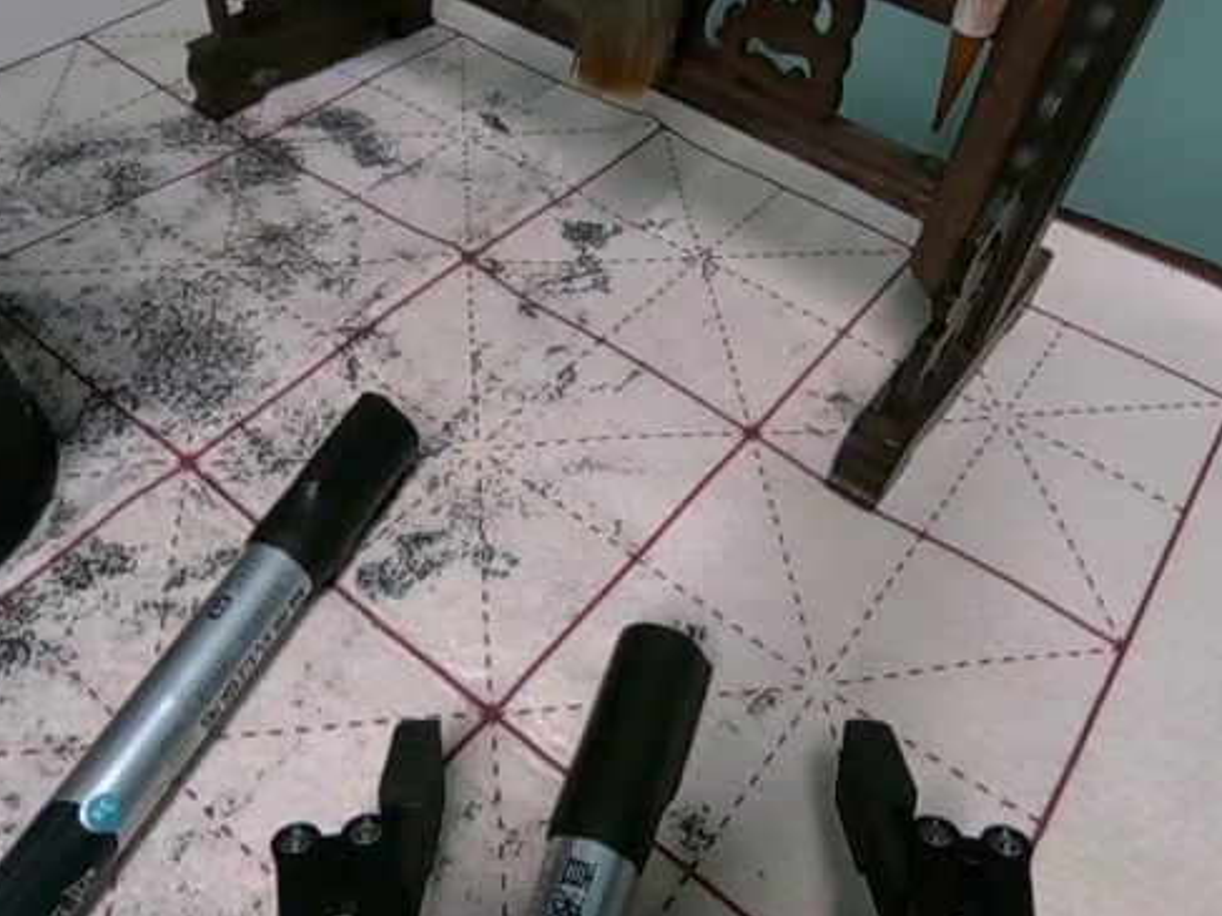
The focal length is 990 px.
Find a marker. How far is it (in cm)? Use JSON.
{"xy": [46, 879], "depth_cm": 16.5}
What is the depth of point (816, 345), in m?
0.28
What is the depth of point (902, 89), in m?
0.33
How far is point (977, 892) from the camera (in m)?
0.13
